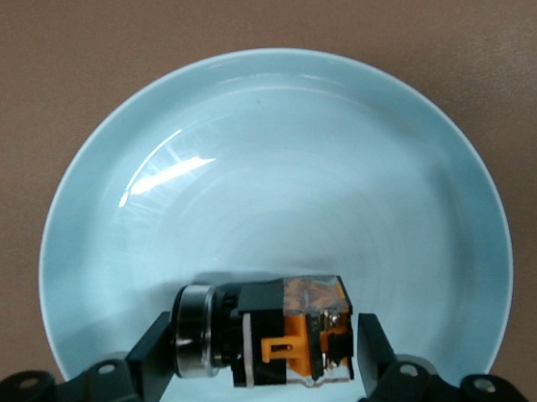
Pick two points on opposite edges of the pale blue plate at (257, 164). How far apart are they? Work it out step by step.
Physical size ≈ 17.2 cm
Opposite edges: (50, 211), (504, 217)
Size in pixels = √((504 - 50)² + (217 - 211)²) = 454 px
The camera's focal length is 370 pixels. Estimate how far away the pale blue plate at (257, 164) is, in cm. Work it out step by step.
Distance = focal length · physical size / size in pixels = 370 · 17.2 / 454 = 14.0 cm
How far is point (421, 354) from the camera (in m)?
0.165
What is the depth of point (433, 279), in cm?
15.9
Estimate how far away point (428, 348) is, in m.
0.164
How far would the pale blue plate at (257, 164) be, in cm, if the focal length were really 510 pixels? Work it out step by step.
Distance = focal length · physical size / size in pixels = 510 · 17.2 / 454 = 19.3 cm
